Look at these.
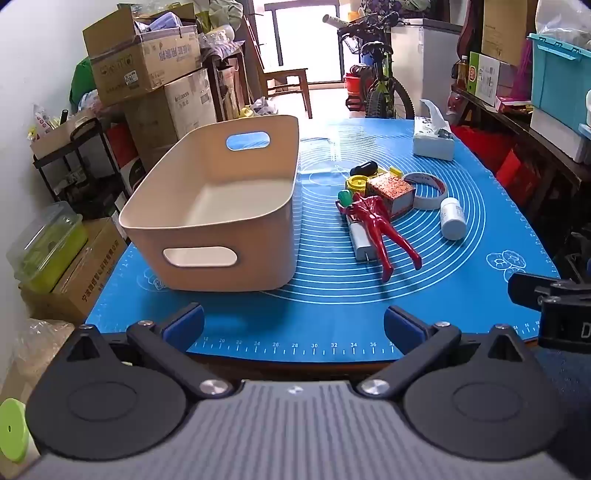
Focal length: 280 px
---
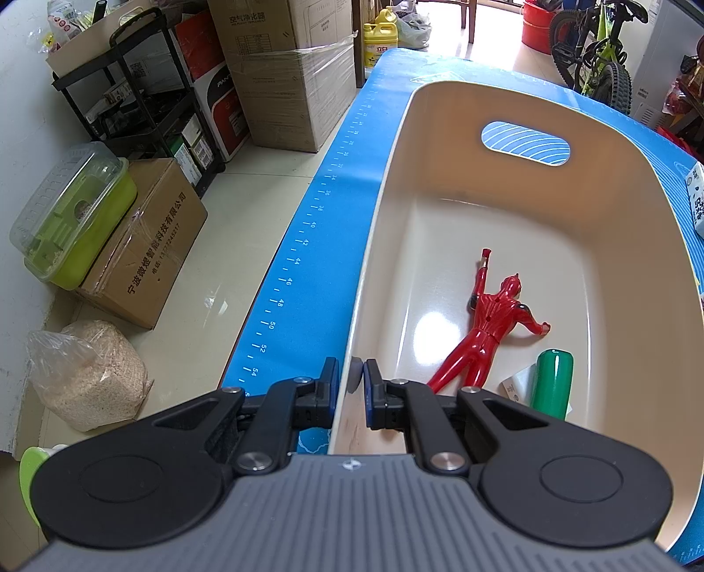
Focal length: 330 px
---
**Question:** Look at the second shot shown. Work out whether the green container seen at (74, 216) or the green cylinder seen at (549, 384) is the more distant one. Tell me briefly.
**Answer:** The green container is the farther one.

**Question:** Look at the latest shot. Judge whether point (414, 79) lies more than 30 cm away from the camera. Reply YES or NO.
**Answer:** YES

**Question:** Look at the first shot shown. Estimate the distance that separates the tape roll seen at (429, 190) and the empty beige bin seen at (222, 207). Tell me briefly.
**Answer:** Roughly 34.8 cm.

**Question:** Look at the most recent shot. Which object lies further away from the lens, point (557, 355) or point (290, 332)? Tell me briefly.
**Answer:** Point (290, 332) is farther.

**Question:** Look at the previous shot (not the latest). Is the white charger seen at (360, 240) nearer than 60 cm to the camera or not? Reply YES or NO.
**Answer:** YES

